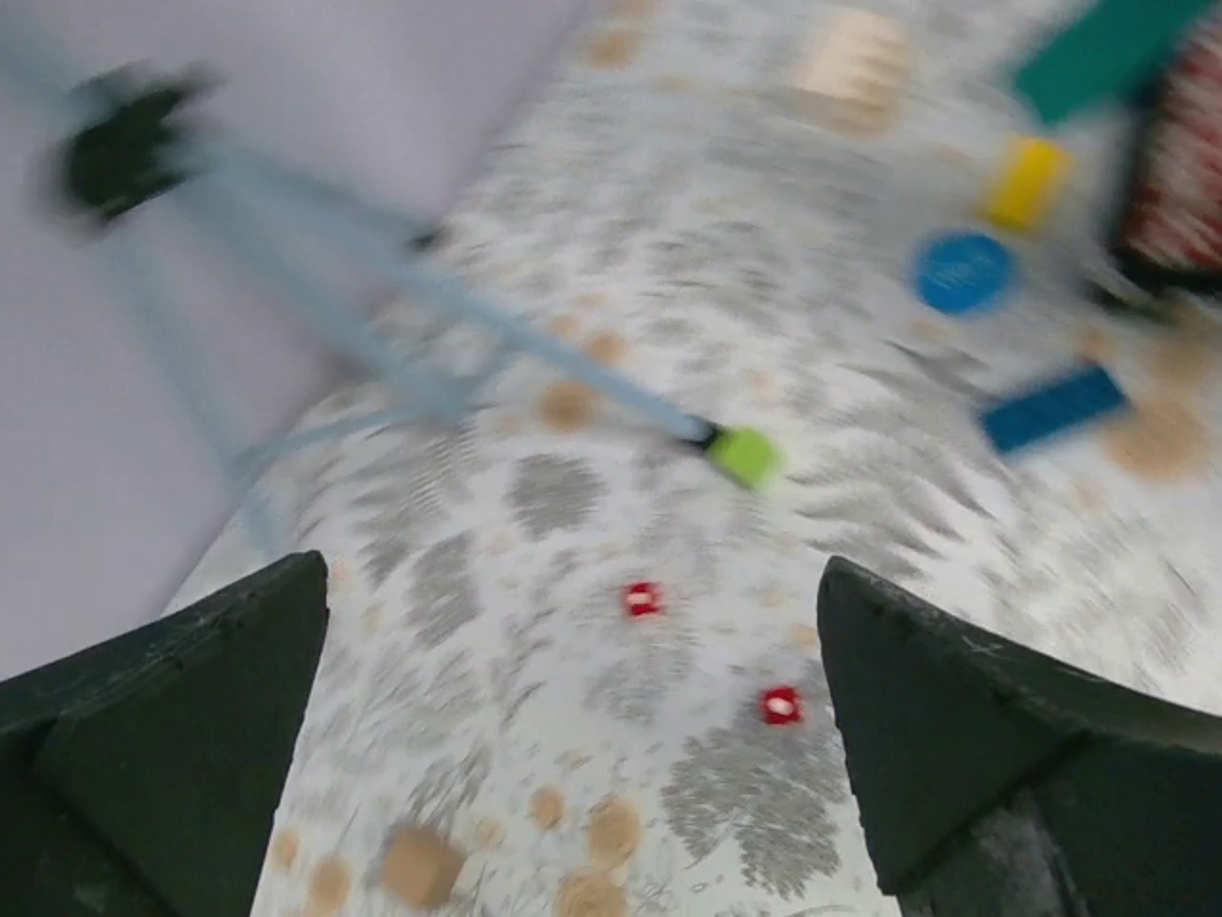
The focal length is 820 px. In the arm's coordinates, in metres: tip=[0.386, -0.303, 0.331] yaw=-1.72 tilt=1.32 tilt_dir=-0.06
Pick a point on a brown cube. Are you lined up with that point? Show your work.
Brown cube: at (422, 864)
Going straight down, the gripper lands at: (775, 746)
Offset right in the image ~ -0.184 m
Offset up in the image ~ -0.055 m
Image right, in the arm's axes = (cos(yaw), sin(yaw)) = (cos(-1.72), sin(-1.72)) = (-0.149, -0.989)
Image up, in the arm's axes = (-sin(yaw), cos(yaw)) = (0.989, -0.149)
Move = offset right * image right + offset up * image up = -0.184 * (-0.149, -0.989) + (-0.055) * (0.989, -0.149) = (-0.027, 0.190) m
New position = tip + move = (0.386, -0.303) + (-0.027, 0.190) = (0.359, -0.113) m
Length of the move = sqrt((-0.027)**2 + 0.190**2) = 0.192 m
Lined up (within 0.02 m)? 0.192 >= 0.02, so no
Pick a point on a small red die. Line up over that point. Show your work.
Small red die: at (783, 707)
Going straight down, the gripper lands at: (775, 746)
Offset right in the image ~ 0.009 m
Offset up in the image ~ 0.015 m
Image right, in the arm's axes = (cos(yaw), sin(yaw)) = (cos(-1.72), sin(-1.72)) = (-0.149, -0.989)
Image up, in the arm's axes = (-sin(yaw), cos(yaw)) = (0.989, -0.149)
Move = offset right * image right + offset up * image up = 0.009 * (-0.149, -0.989) + 0.015 * (0.989, -0.149) = (0.013, -0.011) m
New position = tip + move = (0.386, -0.303) + (0.013, -0.011) = (0.399, -0.314) m
Length of the move = sqrt(0.013**2 + (-0.011)**2) = 0.017 m
Lined up to begin with (within 0.02 m)? 0.017 < 0.02, so yes
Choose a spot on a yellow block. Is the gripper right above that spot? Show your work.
Yellow block: at (1030, 180)
Going straight down, the gripper lands at: (775, 746)
Offset right in the image ~ 0.174 m
Offset up in the image ~ 0.288 m
Image right, in the arm's axes = (cos(yaw), sin(yaw)) = (cos(-1.72), sin(-1.72)) = (-0.149, -0.989)
Image up, in the arm's axes = (-sin(yaw), cos(yaw)) = (0.989, -0.149)
Move = offset right * image right + offset up * image up = 0.174 * (-0.149, -0.989) + 0.288 * (0.989, -0.149) = (0.259, -0.215) m
New position = tip + move = (0.386, -0.303) + (0.259, -0.215) = (0.645, -0.518) m
Length of the move = sqrt(0.259**2 + (-0.215)**2) = 0.337 m
Lined up (within 0.02 m)? 0.337 >= 0.02, so no
